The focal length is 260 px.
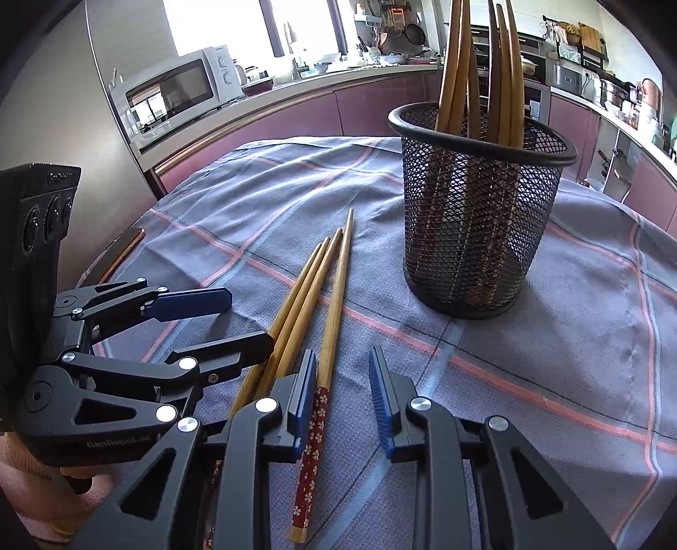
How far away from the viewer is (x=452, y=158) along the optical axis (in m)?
0.075

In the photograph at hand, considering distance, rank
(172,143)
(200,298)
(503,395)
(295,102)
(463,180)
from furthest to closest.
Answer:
(295,102) → (172,143) → (200,298) → (503,395) → (463,180)

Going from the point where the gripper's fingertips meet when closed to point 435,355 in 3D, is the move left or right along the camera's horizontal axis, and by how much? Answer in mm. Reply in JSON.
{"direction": "right", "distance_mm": 47}

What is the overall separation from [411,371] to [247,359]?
8.1cm

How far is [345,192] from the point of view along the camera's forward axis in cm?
22.7

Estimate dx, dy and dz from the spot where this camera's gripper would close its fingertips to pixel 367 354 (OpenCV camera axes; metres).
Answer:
(0.013, -0.005, 0.001)

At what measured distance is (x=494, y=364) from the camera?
0.110 m

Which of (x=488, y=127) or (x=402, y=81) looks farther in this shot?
(x=402, y=81)

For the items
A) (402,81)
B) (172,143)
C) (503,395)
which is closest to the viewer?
(503,395)

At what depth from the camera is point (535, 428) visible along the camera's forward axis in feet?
0.275

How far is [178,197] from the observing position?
1.056 ft

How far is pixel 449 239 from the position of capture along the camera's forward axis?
0.343 feet

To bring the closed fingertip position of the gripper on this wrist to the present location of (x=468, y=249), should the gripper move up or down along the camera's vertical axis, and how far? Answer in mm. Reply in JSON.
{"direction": "up", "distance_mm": 55}

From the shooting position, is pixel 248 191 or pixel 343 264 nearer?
pixel 343 264

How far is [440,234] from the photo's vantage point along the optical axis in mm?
107

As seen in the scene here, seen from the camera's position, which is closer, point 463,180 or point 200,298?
point 463,180

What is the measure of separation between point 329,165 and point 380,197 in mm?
101

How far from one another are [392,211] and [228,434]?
0.188 metres

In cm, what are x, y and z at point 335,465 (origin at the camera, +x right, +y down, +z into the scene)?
(-0.2, 7.7, 9.7)

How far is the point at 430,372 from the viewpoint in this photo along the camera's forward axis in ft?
0.384

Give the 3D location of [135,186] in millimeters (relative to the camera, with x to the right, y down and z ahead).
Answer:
(-408, -211, 366)

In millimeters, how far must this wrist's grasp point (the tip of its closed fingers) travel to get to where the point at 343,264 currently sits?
68

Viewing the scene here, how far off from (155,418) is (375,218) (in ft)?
0.622

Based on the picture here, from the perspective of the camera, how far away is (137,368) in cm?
7.6

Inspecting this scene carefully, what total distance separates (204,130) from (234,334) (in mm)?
625

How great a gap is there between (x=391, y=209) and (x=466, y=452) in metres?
0.181

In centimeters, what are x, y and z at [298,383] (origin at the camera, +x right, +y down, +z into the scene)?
(-1.6, 3.5, 9.5)
